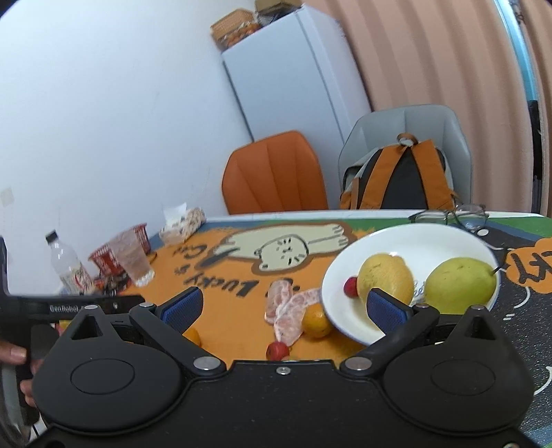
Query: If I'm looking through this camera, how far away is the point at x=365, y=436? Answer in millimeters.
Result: 34 mm
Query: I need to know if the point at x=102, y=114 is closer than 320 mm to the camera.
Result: Nope
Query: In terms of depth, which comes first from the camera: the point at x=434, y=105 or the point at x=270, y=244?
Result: The point at x=270, y=244
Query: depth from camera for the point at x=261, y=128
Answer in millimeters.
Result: 1239 mm
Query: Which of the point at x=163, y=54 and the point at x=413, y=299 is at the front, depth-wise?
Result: The point at x=413, y=299
